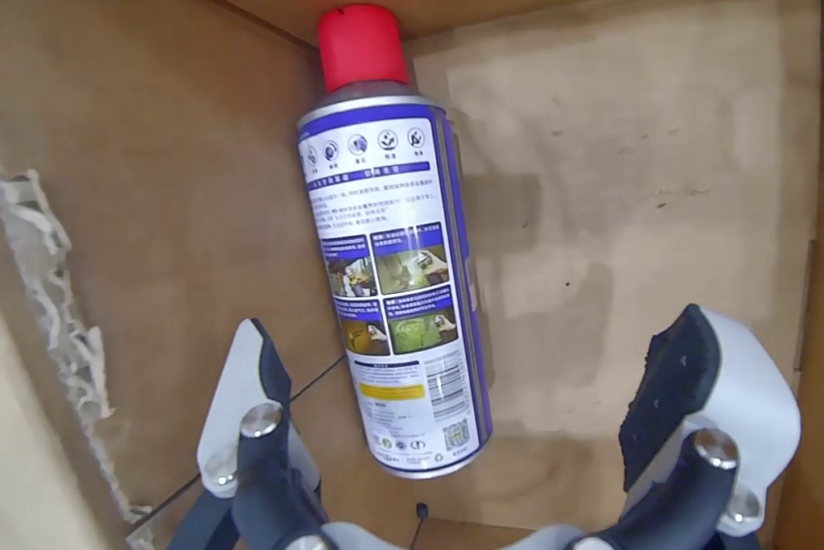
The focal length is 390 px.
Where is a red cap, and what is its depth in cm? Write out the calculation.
Location: (364, 45)
Edges: (320, 53), (401, 41)
Span in pixels = √((401 − 320)² + (53 − 41)²) = 82 px
True span ≈ 3.2 cm
Depth = focal length × true span ÷ span in pixels = 390 × 3.2 ÷ 82 = 15.2 cm
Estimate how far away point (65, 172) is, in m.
0.08
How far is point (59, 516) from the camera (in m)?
0.08
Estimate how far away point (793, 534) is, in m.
0.19
